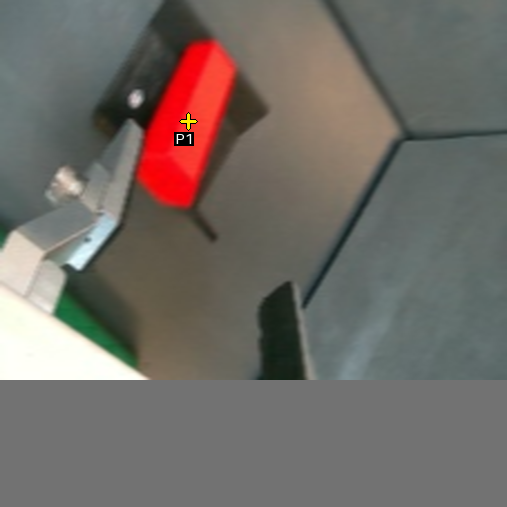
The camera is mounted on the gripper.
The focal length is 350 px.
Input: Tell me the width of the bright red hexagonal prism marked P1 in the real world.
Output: Side to side, the width of the bright red hexagonal prism marked P1 is about 4.9 cm.
